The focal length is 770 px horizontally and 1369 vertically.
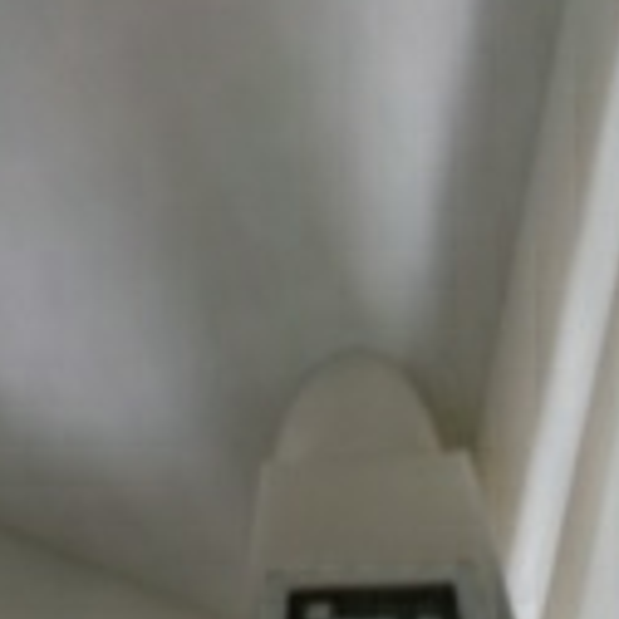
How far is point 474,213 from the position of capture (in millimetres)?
132

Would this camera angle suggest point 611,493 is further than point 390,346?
No

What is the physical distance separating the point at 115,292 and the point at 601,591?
0.268 feet

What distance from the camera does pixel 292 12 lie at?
126 mm

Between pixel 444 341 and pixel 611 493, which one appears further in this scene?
pixel 444 341

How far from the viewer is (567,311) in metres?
0.110

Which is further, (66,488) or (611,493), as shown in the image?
(66,488)

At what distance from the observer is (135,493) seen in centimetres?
13.6

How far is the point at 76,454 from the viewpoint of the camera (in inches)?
5.30

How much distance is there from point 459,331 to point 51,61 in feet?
0.238

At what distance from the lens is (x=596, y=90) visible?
110 millimetres

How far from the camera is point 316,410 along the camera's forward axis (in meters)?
0.130

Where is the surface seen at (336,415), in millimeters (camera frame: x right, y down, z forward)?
(4, 10, 127)

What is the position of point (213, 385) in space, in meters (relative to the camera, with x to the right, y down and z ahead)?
(-0.017, 0.007, 0.134)

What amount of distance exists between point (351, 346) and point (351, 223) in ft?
0.040

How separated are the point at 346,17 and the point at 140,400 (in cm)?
5.1

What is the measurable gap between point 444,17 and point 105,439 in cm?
7.0

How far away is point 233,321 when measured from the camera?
0.133 m

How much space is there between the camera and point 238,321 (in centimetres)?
13.3

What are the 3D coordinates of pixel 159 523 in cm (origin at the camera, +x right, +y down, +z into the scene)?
(-2.6, 2.1, 13.7)

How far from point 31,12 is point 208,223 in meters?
0.034
